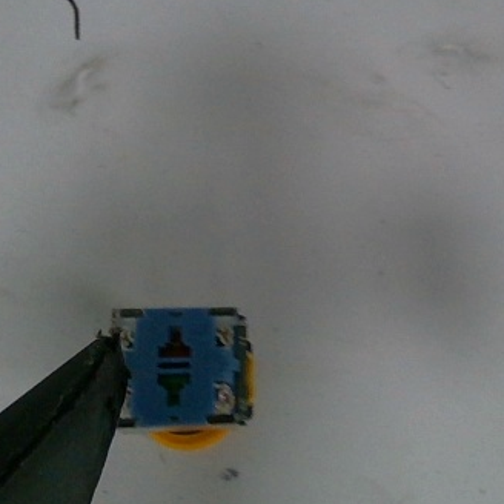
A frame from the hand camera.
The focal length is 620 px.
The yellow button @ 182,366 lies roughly seven centimetres from the fingertips.
